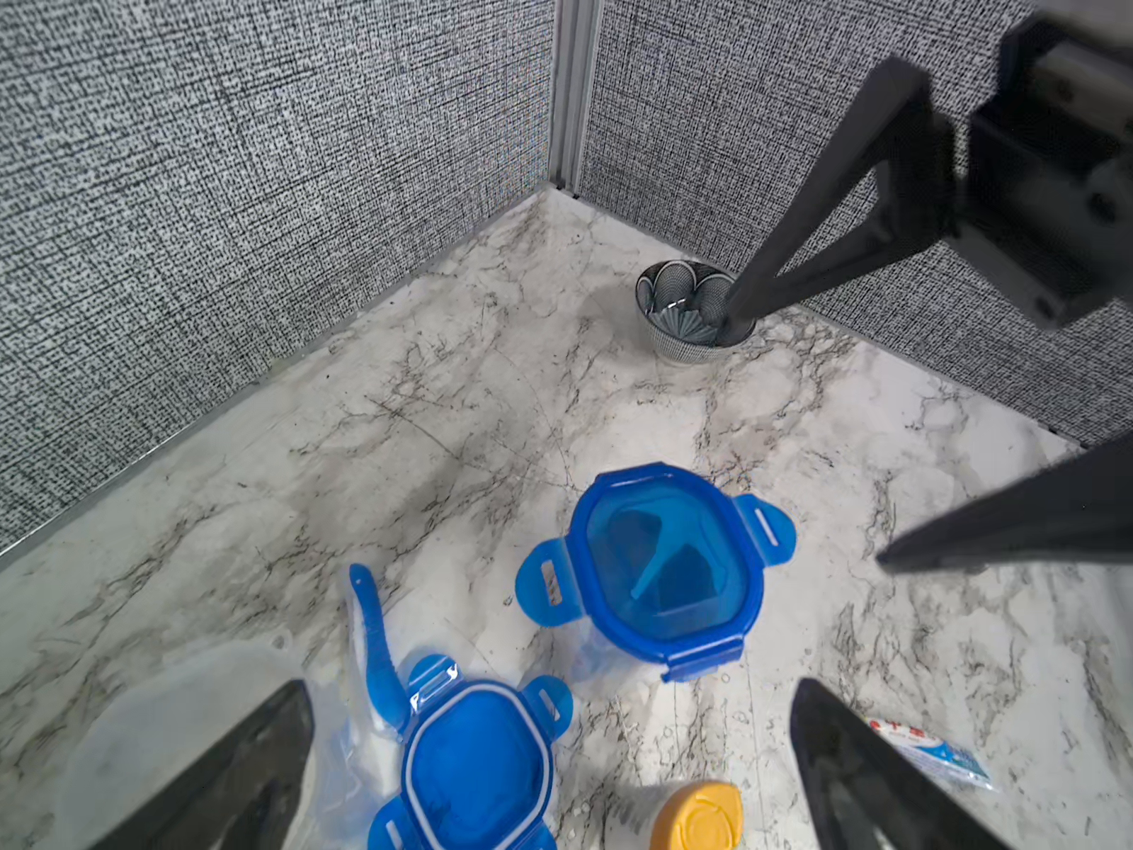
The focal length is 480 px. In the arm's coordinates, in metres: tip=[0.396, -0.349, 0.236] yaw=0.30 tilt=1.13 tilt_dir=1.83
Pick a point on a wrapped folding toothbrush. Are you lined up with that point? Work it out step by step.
Wrapped folding toothbrush: at (369, 632)
Spot straight below the gripper: (505, 781)
Offset right in the image ~ -0.088 m
Offset up in the image ~ 0.071 m
Image right, in the arm's axes = (cos(yaw), sin(yaw)) = (cos(0.30), sin(0.30)) = (0.955, 0.296)
Image up, in the arm's axes = (-sin(yaw), cos(yaw)) = (-0.296, 0.955)
Move = offset right * image right + offset up * image up = -0.088 * (0.955, 0.296) + 0.071 * (-0.296, 0.955) = (-0.105, 0.042) m
New position = tip + move = (0.396, -0.349) + (-0.105, 0.042) = (0.291, -0.307) m
Distance to move = sqrt((-0.105)**2 + 0.042**2) = 0.113 m
Lined up (within 0.02 m)? 0.113 >= 0.02, so no
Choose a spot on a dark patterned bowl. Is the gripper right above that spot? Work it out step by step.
Dark patterned bowl: at (692, 316)
Spot straight below the gripper: (505, 781)
Offset right in the image ~ 0.174 m
Offset up in the image ~ 0.363 m
Image right, in the arm's axes = (cos(yaw), sin(yaw)) = (cos(0.30), sin(0.30)) = (0.955, 0.296)
Image up, in the arm's axes = (-sin(yaw), cos(yaw)) = (-0.296, 0.955)
Move = offset right * image right + offset up * image up = 0.174 * (0.955, 0.296) + 0.363 * (-0.296, 0.955) = (0.059, 0.398) m
New position = tip + move = (0.396, -0.349) + (0.059, 0.398) = (0.455, 0.049) m
Distance to move = sqrt(0.059**2 + 0.398**2) = 0.402 m
Lined up (within 0.02 m)? 0.402 >= 0.02, so no
